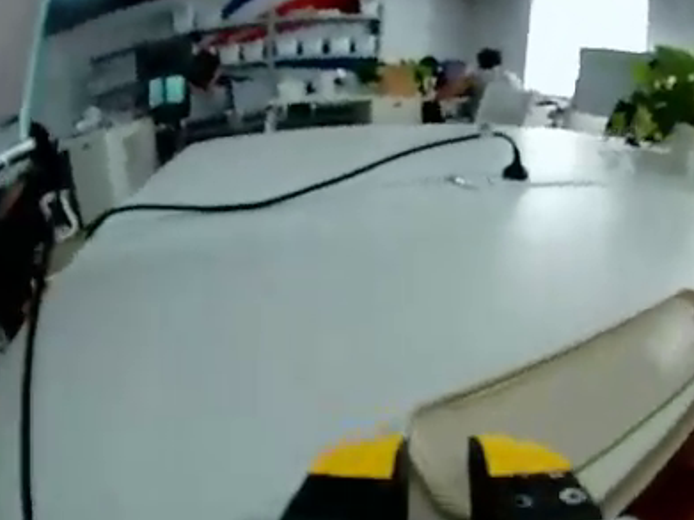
Guess how far pixel (487, 142) is from the lens. Report lengths in millimeters. Answer in JSON. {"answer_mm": 704}
From where this photo was taken, how far away is the broad white table located at (307, 299)? Report lengths in millimeters. Answer in JSON. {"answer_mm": 225}
Judging from the image, how far is the long cutlery case located at (575, 403) from pixel (238, 100)? Report lengths in millimeters. Answer in JSON. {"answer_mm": 4239}
What distance is pixel (437, 6) from the camera at? Report lengths in millimeters. Answer in JSON. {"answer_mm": 4203}
I wonder if pixel (181, 370) is further away from the camera than the long cutlery case located at (575, 403). Answer in JSON. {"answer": true}
Let me know whether pixel (190, 517) is farther from the camera than 50 mm. Answer in JSON. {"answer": true}
Depth estimate for pixel (449, 116), please. Report lengths in millimeters. Answer in JSON. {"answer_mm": 2842}
need distance the broad white table located at (307, 299) to pixel (190, 517)
Report lengths in millimeters. Answer in JSON. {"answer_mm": 144}
